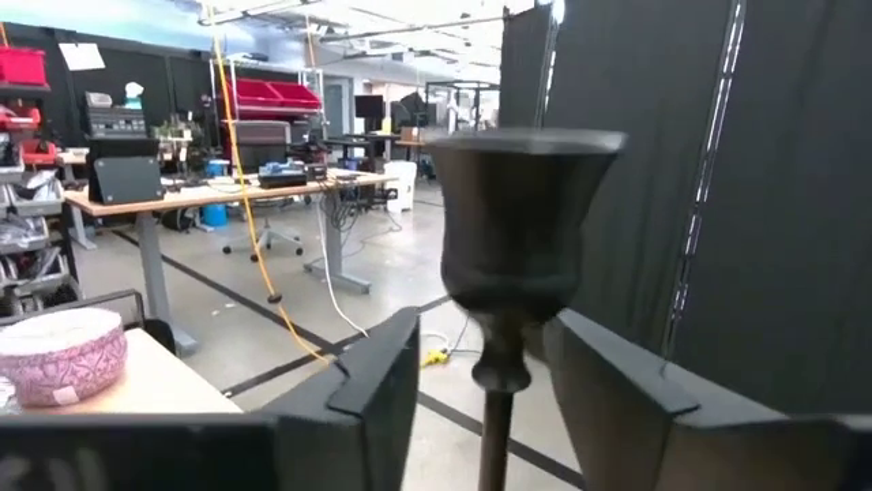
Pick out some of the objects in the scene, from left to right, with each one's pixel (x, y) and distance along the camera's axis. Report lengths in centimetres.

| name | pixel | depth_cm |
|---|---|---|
| red storage bin | [18, 66] | 162.7 |
| red storage bin | [23, 119] | 165.1 |
| red storage bin | [30, 154] | 167.5 |
| pink patterned bowl | [66, 358] | 25.2 |
| wooden desk | [146, 227] | 220.6 |
| wooden desk | [151, 381] | 28.5 |
| blue trash can | [214, 216] | 461.1 |
| red storage bin | [248, 92] | 454.6 |
| red storage bin | [294, 96] | 485.7 |
| black monitor | [369, 107] | 548.1 |

